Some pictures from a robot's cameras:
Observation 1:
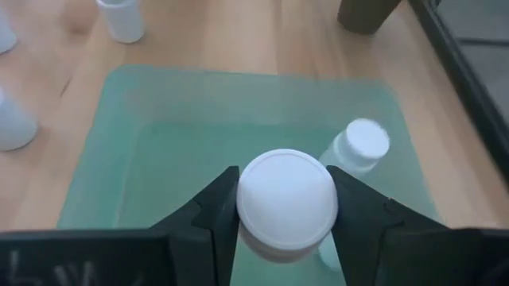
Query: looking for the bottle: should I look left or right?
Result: right
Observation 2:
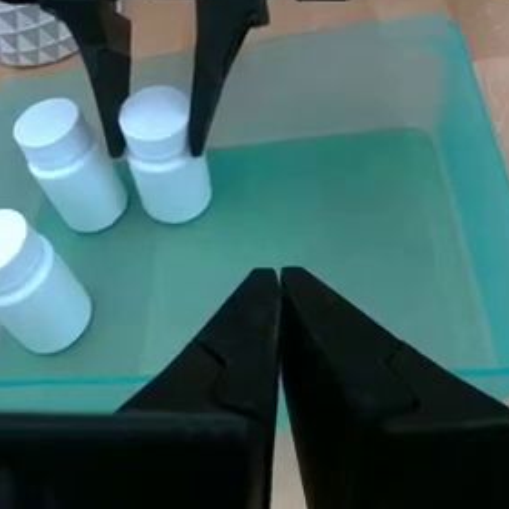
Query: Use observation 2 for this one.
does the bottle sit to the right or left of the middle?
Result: left
